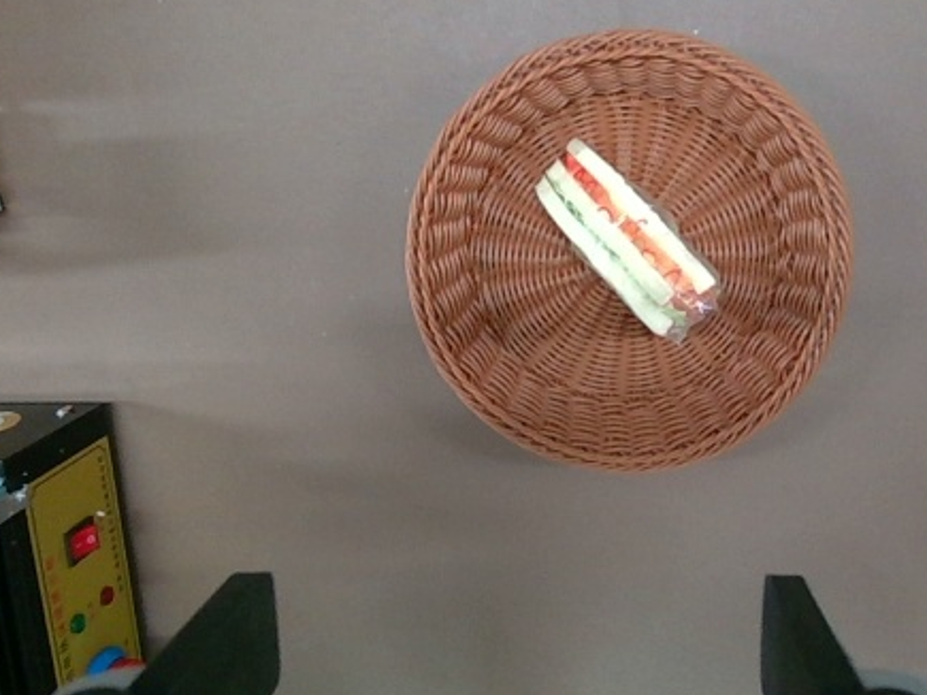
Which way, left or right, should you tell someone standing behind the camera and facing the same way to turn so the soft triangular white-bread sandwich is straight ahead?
right
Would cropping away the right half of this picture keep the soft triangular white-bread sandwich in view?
no
